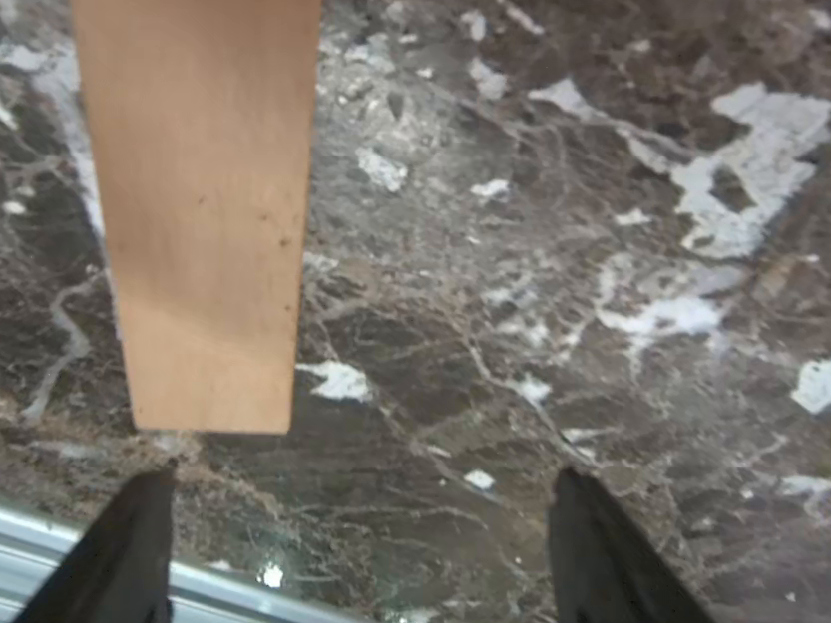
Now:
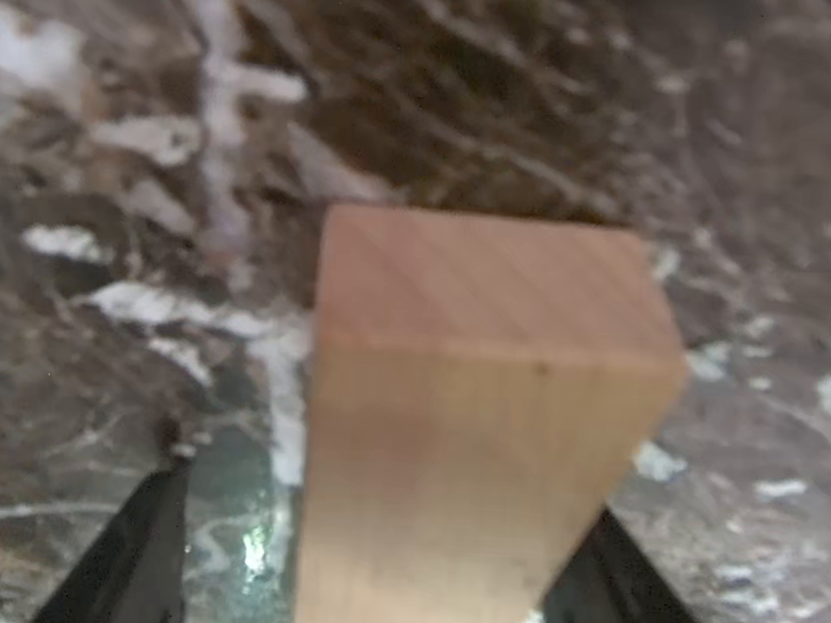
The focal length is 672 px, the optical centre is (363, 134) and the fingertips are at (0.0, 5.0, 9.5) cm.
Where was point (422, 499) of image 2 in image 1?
[175, 141]
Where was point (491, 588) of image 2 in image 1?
[258, 255]
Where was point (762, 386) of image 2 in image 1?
[427, 75]
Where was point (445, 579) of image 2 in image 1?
[220, 254]
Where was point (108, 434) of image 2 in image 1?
out of view
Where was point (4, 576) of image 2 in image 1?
out of view
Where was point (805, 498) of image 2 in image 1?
[512, 197]
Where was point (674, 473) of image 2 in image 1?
[402, 182]
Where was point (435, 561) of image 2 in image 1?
[207, 223]
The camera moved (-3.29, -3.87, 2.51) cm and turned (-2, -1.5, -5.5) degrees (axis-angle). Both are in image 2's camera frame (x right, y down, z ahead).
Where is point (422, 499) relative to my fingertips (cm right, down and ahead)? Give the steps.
Match in image 1: (175, 141)
Lens distortion: small
Corrected for the turn = (175, 141) rotated by (2, 1.5, 5.5) degrees = (195, 101)
Disparity in y = 101 - 499 = -398 px
Pixels from centre = 101 - 134 = -33 px
Depth = (focal length × move down - pixels from centre × move ahead) / disparity = (672 × (-3.87) - (-33) × 2.51) / (-398) = (-2600.64 - (-82.83)) / (-398) = -2517.81 / (-398) = 6.3 cm
Right of the camera ≈ 0.6 cm
Down from the camera ≈ 3.2 cm
Offset = (right, down, depth) - fingertips = (0.6, 3.2, 6.3) - (0.0, 5.0, 9.5) = (0.6, -1.8, -3.2) cm
Is that point where the fingertips would close? no
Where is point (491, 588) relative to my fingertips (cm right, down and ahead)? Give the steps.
Match in image 1: (258, 255)
Lens distortion: small
Corrected for the turn = (258, 255) rotated by (2, 1.5, 5.5) degrees = (267, 221)
Disparity in y = 221 - 588 = -367 px
Pixels from centre = 221 - 134 = 87 px
Depth = (focal length × move down - pixels from centre × move ahead) / disparity = (672 × (-3.87) - 87 × 2.51) / (-367) = (-2600.64 - 218.37) / (-367) = -2819.01 / (-367) = 7.7 cm
Right of the camera ≈ 1.5 cm
Down from the camera ≈ 4.9 cm
Offset = (right, down, depth) - fingertips = (1.5, 4.9, 7.7) - (0.0, 5.0, 9.5) = (1.5, -0.1, -1.8) cm
Is that point where the fingertips would close? yes
